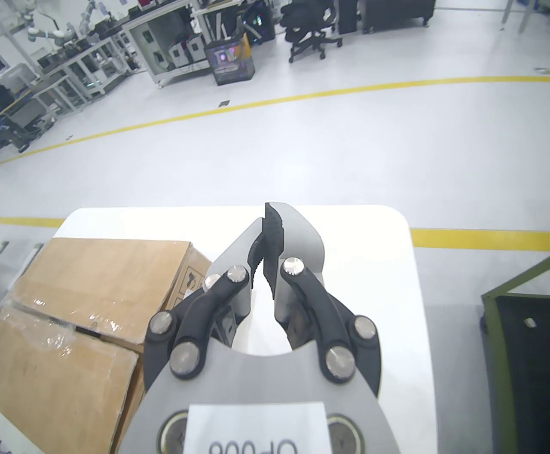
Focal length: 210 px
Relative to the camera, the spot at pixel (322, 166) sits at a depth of 133.0 centimetres.
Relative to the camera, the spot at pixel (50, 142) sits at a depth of 310.1 centimetres.
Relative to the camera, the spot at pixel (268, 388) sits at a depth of 5.2 centimetres.
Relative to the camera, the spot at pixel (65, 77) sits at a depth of 325.0 centimetres.
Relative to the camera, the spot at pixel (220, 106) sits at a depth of 218.4 centimetres.
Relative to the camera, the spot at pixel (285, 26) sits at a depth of 232.8 centimetres.
